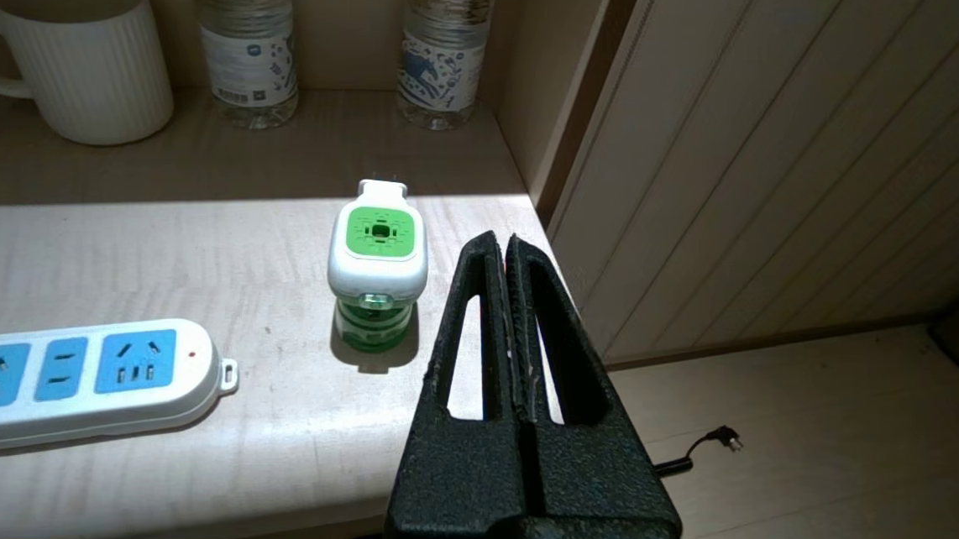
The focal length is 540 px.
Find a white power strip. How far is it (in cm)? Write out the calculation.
Pixel: (66, 383)
Endpoints: (67, 328), (79, 438)
Span in pixels = √((79 − 67)² + (438 − 328)²) = 111 px
Real span ≈ 5.7 cm
Depth = focal length × real span / span in pixels = 540 × 5.7 / 111 = 27.7 cm
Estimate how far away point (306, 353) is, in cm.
32.8
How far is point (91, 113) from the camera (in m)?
0.390
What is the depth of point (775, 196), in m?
0.907
